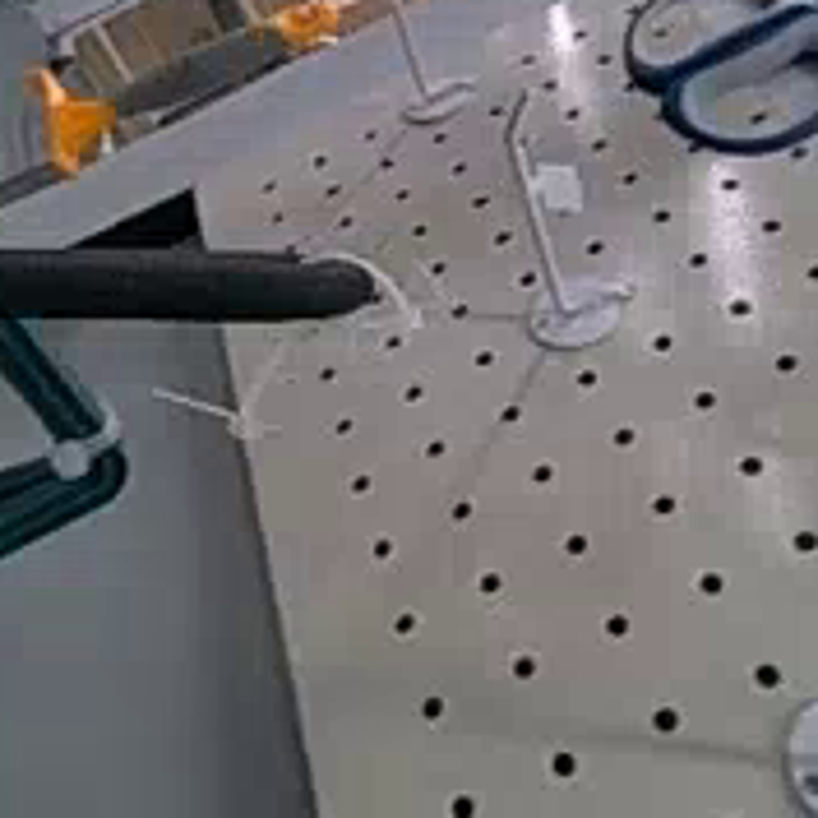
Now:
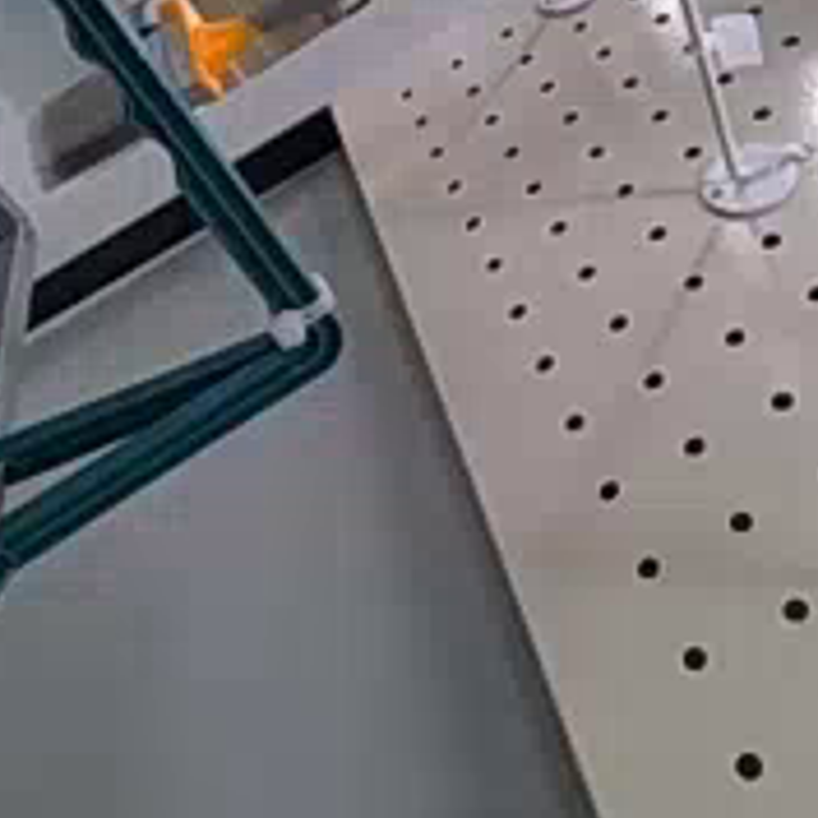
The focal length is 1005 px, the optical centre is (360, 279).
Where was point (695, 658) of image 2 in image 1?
[463, 807]
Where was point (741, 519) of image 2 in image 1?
[524, 665]
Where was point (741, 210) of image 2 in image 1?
[562, 344]
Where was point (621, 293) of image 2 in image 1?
[443, 418]
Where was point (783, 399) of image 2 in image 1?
[577, 543]
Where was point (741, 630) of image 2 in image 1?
[511, 782]
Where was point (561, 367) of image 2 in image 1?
[376, 489]
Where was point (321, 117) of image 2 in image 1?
[184, 199]
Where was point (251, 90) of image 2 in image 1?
[121, 162]
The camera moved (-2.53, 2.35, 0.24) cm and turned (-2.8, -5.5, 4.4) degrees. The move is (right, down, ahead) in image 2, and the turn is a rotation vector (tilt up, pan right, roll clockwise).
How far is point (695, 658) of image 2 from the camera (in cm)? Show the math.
Match in image 1: (463, 807)
Lens distortion: small
Corrected for the turn = (463, 807) rotated by (2.8, 5.5, -4.4) degrees = (596, 741)
Shift in x = 596 - 695 = -99 px
Pixels from centre = 596 - 360 = 236 px
Depth = (focal length * move right - pixels from centre * move ahead) / shift = (1005 * (-2.53) - 236 * 0.24) / (-99) = (-2542.65 - 56.64) / (-99) = -2599.29 / (-99) = 26.3 cm
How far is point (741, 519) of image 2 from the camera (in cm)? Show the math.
Match in image 1: (524, 665)
Lens distortion: small
Corrected for the turn = (524, 665) rotated by (2.8, 5.5, -4.4) degrees = (649, 600)
Shift in x = 649 - 741 = -92 px
Pixels from centre = 649 - 360 = 289 px
Depth = (focal length * move right - pixels from centre * move ahead) / shift = (1005 * (-2.53) - 289 * 0.24) / (-92) = (-2542.65 - 69.36) / (-92) = -2612.01 / (-92) = 28.4 cm
